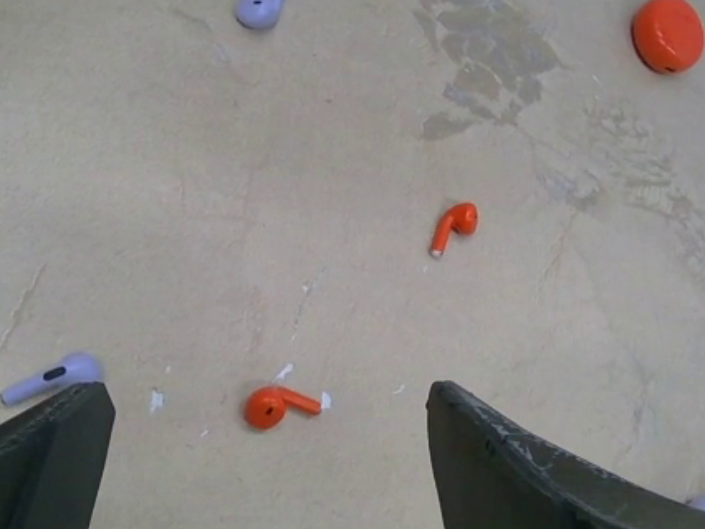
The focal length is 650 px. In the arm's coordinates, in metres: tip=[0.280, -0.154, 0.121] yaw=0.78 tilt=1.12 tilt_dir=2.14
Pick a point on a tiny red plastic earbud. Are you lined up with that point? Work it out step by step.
Tiny red plastic earbud: pixel (280, 404)
Spot straight below the gripper: (160, 420)
Gap right in the picture ≈ 0.045 m
Gap up in the picture ≈ 0.007 m
Picture right, in the arm's axes = (cos(yaw), sin(yaw)) = (cos(0.78), sin(0.78)) = (0.711, 0.703)
Picture up, in the arm's axes = (-sin(yaw), cos(yaw)) = (-0.703, 0.711)
Move = gap right · picture right + gap up · picture up = 0.045 · (0.711, 0.703) + 0.007 · (-0.703, 0.711) = (0.027, 0.037) m
Target = tip + move = (0.280, -0.154) + (0.027, 0.037) = (0.307, -0.117) m
Length of the move = √(0.027² + 0.037²) = 0.046 m
Lined up (within 0.02 m)? 0.046 ≥ 0.02, so no
